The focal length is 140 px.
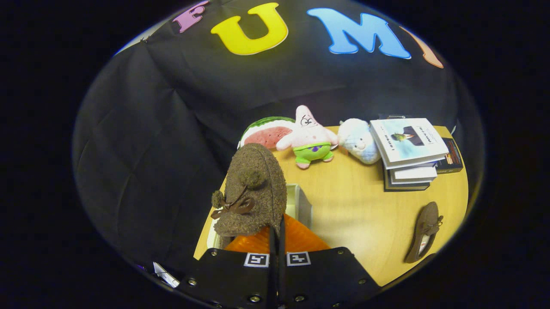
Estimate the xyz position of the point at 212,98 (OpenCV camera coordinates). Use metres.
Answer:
(-0.376, -0.396, 0.660)

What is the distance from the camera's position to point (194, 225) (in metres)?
0.78

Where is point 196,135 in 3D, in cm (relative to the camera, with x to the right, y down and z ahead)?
(-59.5, -20.3, 87.2)

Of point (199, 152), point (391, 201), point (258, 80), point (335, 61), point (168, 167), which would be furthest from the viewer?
point (199, 152)

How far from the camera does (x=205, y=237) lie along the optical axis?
436 millimetres

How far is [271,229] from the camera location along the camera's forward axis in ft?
0.34

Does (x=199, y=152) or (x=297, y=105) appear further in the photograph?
(x=199, y=152)

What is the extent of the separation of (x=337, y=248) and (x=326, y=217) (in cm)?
34.5

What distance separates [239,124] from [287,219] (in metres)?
0.77

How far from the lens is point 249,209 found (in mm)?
114

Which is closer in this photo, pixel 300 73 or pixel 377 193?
pixel 377 193

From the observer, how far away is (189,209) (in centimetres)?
78.2

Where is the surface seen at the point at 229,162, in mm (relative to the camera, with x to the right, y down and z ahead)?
(-410, 26, 1115)

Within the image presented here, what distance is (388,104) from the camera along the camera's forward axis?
0.44 m

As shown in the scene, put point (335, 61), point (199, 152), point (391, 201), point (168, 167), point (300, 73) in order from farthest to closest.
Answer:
1. point (199, 152)
2. point (168, 167)
3. point (300, 73)
4. point (335, 61)
5. point (391, 201)

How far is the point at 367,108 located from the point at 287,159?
452mm

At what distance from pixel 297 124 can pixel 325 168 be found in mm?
216

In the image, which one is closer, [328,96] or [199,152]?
[328,96]

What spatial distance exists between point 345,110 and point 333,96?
0.303ft

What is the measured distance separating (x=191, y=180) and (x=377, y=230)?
3.452 ft

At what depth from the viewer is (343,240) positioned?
299 mm

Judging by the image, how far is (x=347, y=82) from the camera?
43.5 cm

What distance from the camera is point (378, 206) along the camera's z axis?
32.1 centimetres
